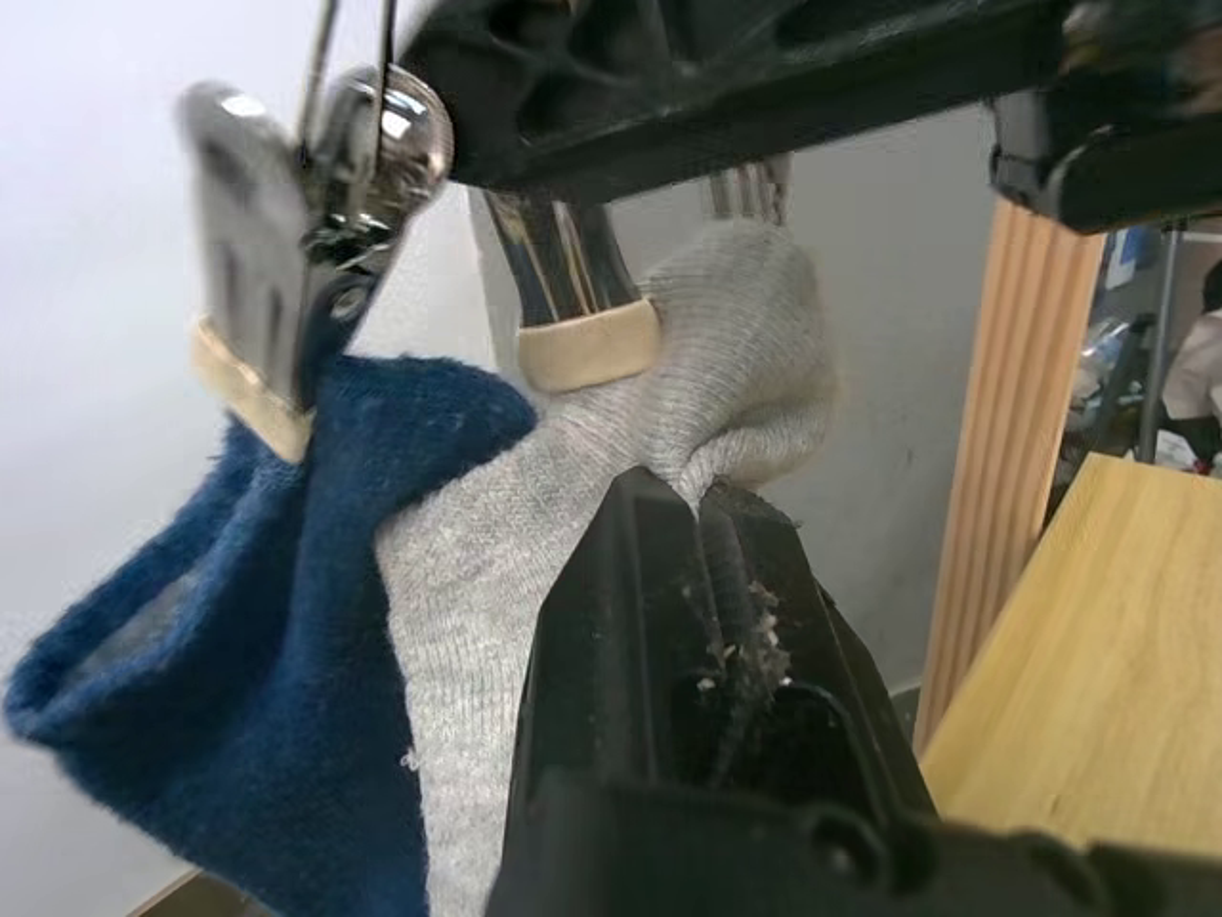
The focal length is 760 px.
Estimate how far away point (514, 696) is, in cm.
9.8
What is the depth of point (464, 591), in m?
0.104
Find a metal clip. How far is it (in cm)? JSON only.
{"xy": [302, 214], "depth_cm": 8.1}
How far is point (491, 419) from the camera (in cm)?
10.3
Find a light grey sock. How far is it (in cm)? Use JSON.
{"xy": [732, 405], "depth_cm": 10.5}
